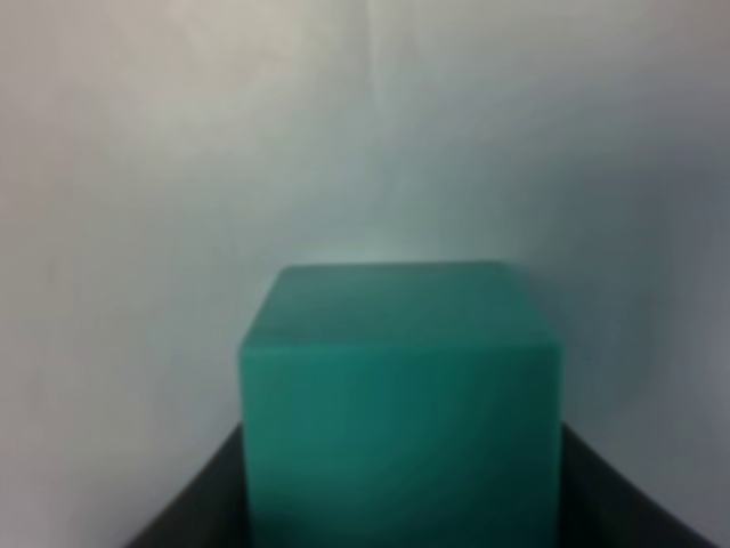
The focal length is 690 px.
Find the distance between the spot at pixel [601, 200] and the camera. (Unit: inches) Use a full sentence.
From the lens, the spot at pixel [601, 200] is about 5.0 in away.
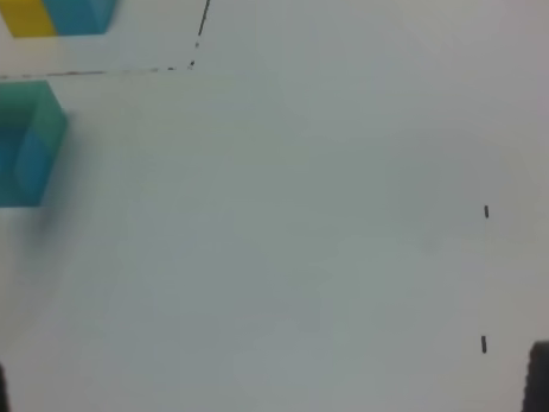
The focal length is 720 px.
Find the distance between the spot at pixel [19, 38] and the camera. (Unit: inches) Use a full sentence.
From the lens, the spot at pixel [19, 38] is about 23.5 in away.
